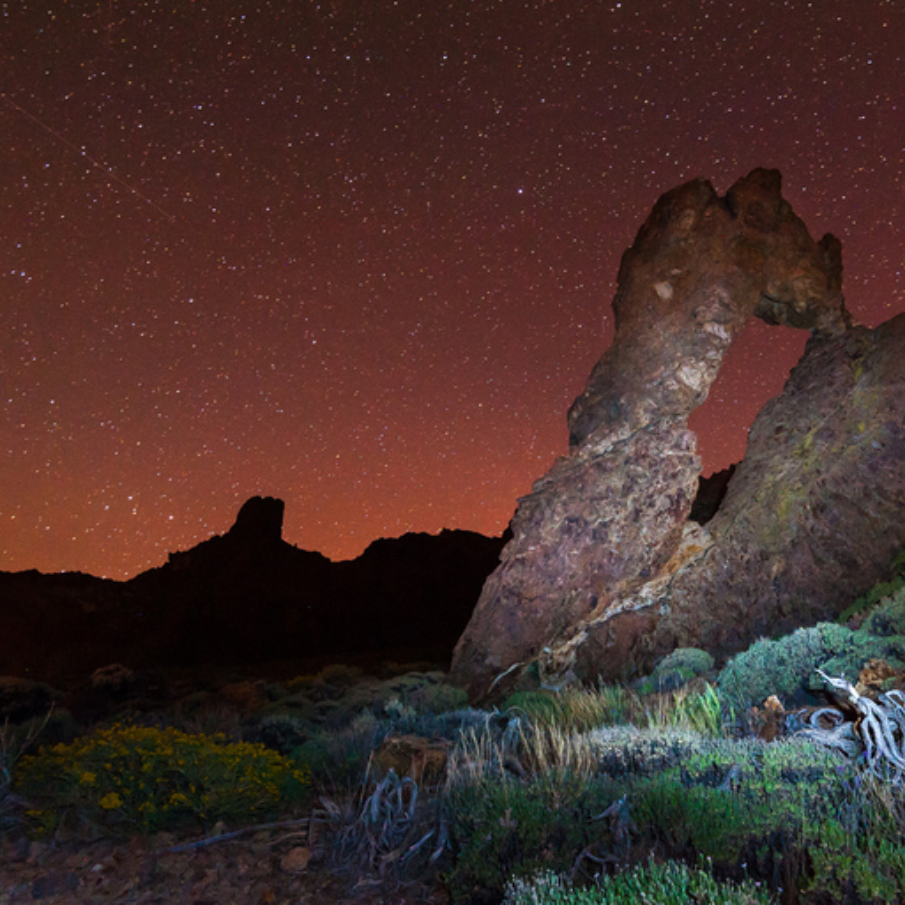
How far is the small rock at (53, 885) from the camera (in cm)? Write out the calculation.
Edges: (31, 889), (80, 880)
True size ≈ 27.0 cm
Size in pixels = √((80 - 31)² + (889 - 880)²) = 50 px
Focal length ≈ 630 px
Depth = focal length × true size / size in pixels = 630 × 27.0 / 50 = 340.2 cm
